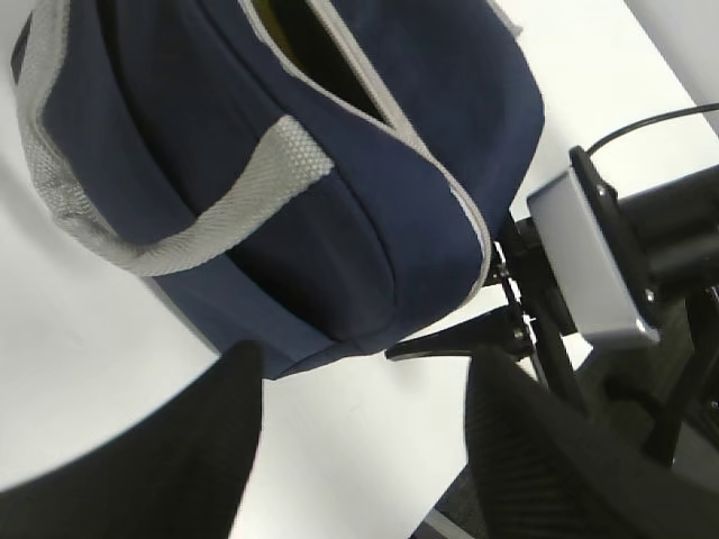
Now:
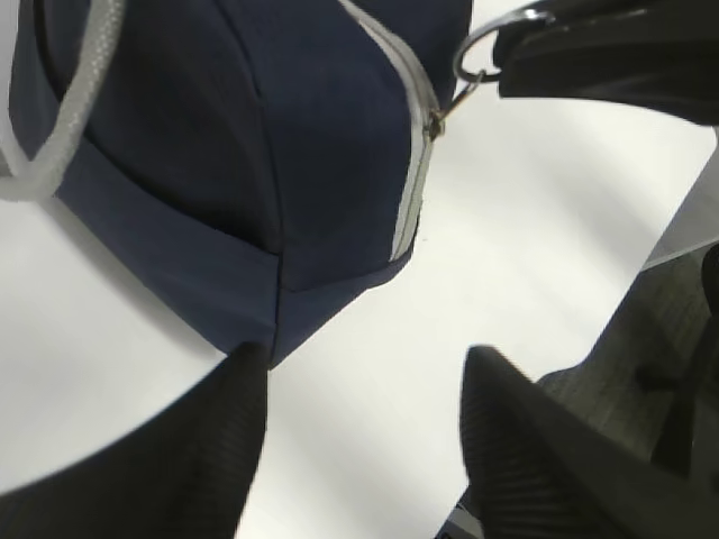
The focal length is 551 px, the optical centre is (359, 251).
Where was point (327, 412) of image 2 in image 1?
[313, 401]
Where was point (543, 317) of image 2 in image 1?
hidden
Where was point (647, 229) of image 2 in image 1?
hidden
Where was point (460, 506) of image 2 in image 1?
[437, 509]
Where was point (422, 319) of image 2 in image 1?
hidden
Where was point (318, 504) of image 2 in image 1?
[294, 495]
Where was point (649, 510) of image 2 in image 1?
on the gripper
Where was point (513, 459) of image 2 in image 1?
on the gripper
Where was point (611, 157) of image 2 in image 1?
[623, 167]
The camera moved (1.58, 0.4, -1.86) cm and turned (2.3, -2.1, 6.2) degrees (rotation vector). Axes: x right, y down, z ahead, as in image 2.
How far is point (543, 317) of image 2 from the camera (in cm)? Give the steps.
Match in image 1: hidden, so can't triangulate
Estimated depth: about 45.3 cm
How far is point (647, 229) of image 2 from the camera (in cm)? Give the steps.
Match in image 1: hidden, so can't triangulate
Estimated depth: about 52.7 cm
